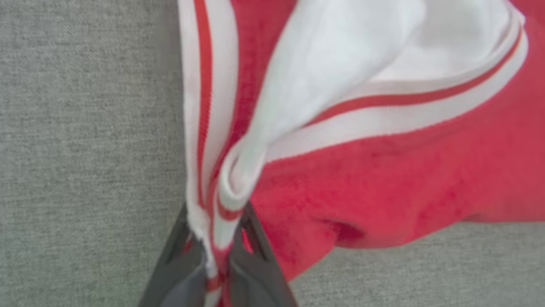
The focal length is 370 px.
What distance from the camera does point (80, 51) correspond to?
0.384ft

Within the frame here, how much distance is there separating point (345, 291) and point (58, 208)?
0.11 meters

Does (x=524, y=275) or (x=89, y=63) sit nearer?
(x=89, y=63)

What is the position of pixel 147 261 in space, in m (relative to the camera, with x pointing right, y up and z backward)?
(-0.042, -0.037, -0.119)

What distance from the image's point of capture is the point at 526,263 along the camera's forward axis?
17.6 cm

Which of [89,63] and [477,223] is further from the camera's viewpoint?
[477,223]

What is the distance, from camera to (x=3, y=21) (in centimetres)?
11.0

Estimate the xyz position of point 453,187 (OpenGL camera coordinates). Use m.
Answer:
(0.064, -0.013, -0.146)

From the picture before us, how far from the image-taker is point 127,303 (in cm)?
11.6

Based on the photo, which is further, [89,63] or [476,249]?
[476,249]

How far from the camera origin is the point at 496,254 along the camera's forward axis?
170mm

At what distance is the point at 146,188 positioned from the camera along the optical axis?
0.395 feet

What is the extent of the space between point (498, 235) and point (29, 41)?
0.20 m

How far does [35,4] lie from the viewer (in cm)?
11.4

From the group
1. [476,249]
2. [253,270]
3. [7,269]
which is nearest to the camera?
[253,270]

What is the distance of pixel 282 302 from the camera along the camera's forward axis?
0.07 m

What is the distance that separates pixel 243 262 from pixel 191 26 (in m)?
0.07

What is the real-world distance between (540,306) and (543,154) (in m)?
0.07

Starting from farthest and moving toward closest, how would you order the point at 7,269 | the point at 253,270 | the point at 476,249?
1. the point at 476,249
2. the point at 7,269
3. the point at 253,270

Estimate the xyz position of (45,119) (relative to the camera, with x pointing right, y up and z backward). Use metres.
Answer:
(-0.074, 0.012, -0.111)

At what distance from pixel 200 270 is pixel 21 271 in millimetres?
73

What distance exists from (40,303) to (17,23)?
9.3 cm

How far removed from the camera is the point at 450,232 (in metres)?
0.16
